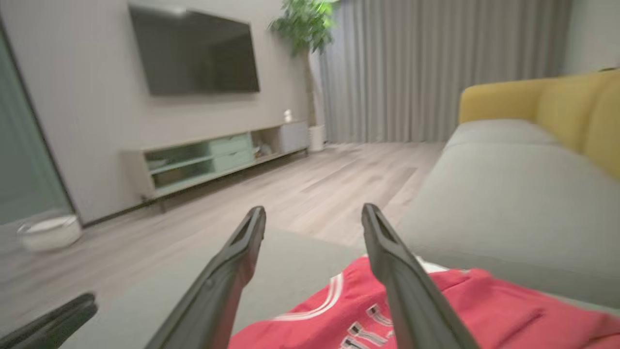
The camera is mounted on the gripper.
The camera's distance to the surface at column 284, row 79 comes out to 10.4 feet.
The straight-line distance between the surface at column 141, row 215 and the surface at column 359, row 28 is 11.6 feet.
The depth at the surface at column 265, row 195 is 6.5 feet.
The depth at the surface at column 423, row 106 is 10.5 feet.
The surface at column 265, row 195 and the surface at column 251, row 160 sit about 2.1 feet from each other.
